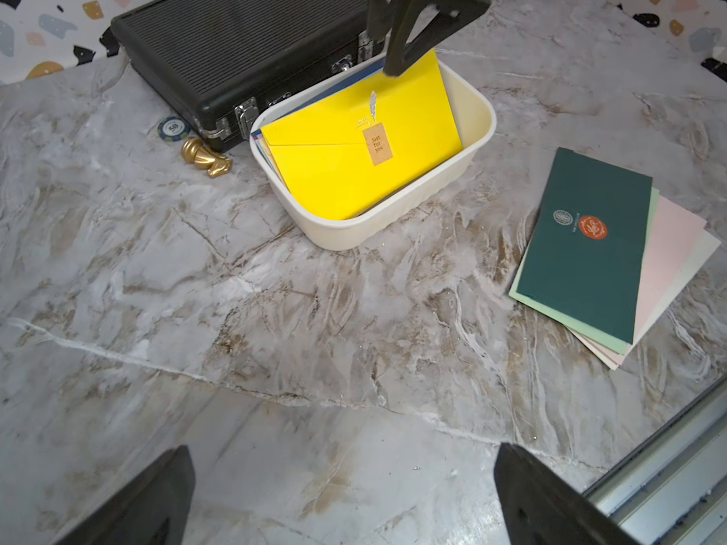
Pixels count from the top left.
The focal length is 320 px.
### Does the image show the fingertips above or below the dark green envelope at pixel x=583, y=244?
below

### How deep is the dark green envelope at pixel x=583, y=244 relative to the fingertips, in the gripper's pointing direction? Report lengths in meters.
approx. 0.260 meters

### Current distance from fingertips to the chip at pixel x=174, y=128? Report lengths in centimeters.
approx. 43.5 centimeters

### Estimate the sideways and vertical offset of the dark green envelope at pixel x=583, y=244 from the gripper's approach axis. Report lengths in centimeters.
25.9 centimeters right and 3.1 centimeters down

